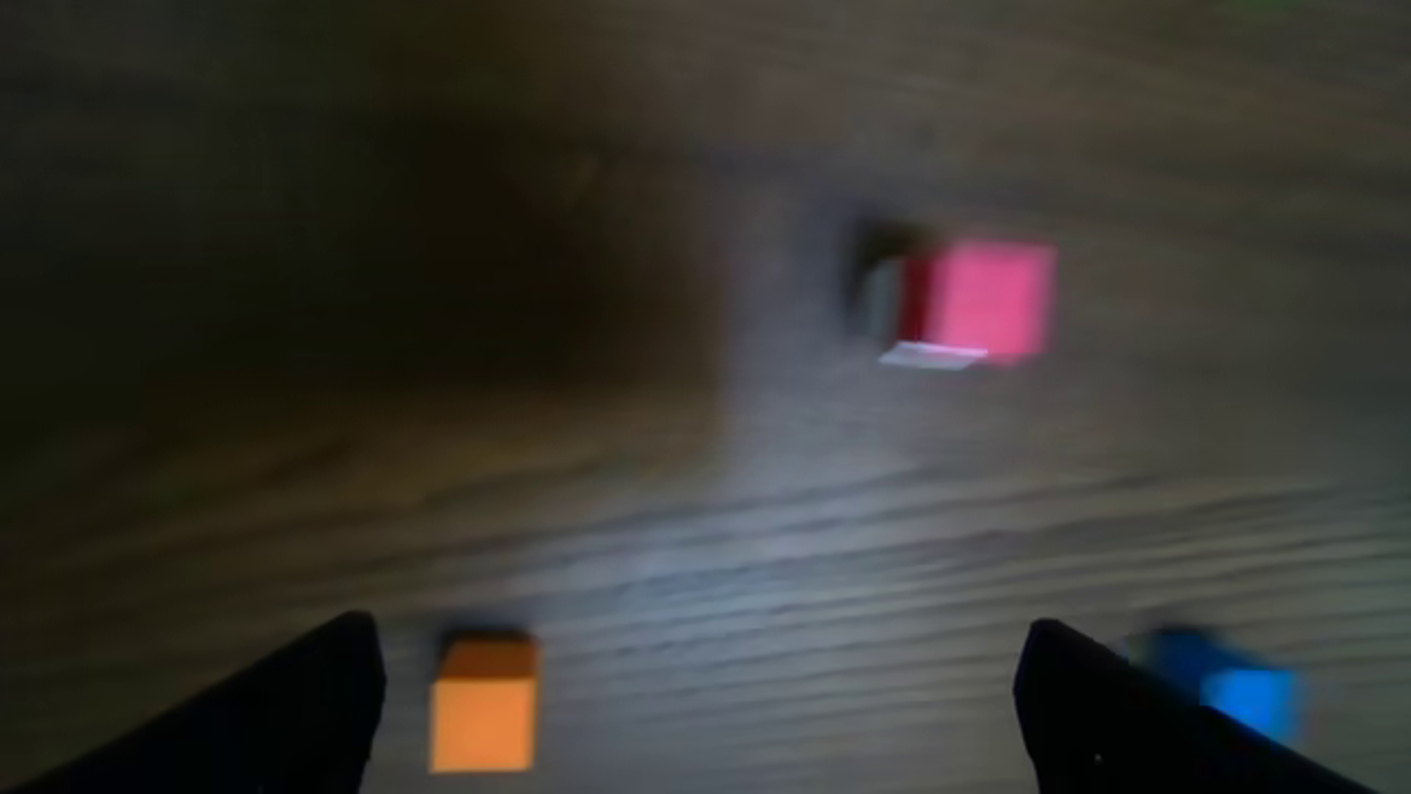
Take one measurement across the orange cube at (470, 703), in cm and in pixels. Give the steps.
Physical span: about 2.6 cm
Edges: (433, 703), (534, 703)
Span in pixels = 534 - 433 = 101 px
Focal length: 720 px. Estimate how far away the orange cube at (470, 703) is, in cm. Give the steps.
Distance from the camera = focal length * physical span / span in pixels = 720 * 2.6 / 101 = 18.5 cm
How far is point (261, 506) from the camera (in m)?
0.192
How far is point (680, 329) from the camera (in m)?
0.203
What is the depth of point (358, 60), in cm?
18.5
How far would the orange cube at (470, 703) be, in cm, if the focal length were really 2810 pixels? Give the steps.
Distance from the camera = focal length * physical span / span in pixels = 2810 * 2.6 / 101 = 72.3 cm
